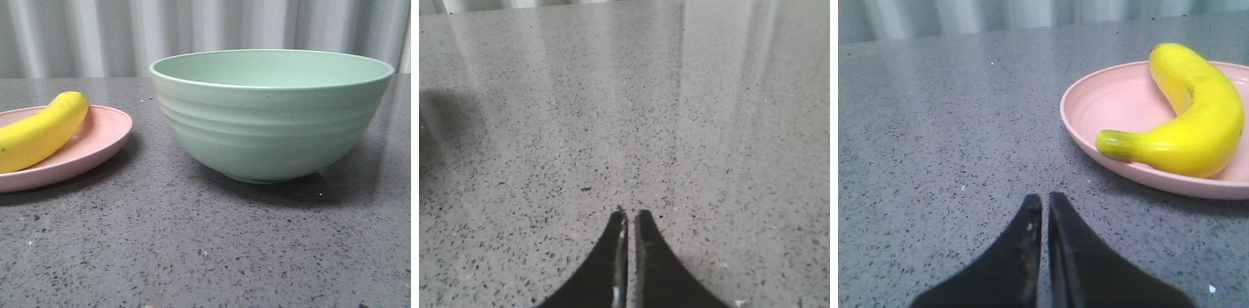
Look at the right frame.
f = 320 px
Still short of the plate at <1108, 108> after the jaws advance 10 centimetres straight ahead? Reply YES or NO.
YES.
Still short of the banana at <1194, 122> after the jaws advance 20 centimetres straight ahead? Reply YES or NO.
NO.
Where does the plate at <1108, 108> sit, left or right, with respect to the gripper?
Right.
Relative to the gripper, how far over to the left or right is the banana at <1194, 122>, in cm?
9.5 centimetres right.
